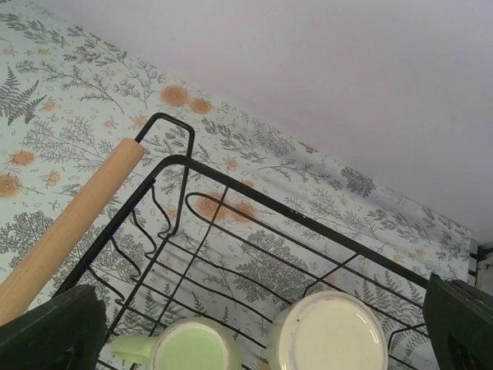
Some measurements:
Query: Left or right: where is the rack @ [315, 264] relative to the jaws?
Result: right
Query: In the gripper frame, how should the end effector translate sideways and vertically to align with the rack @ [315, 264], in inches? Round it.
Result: right 2 inches; down 9 inches
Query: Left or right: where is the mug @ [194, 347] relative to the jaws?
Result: left
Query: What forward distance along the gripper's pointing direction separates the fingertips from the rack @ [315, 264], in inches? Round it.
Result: 12 inches
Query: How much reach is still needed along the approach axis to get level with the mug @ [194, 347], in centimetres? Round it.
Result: 11 centimetres
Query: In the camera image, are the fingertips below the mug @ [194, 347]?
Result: no
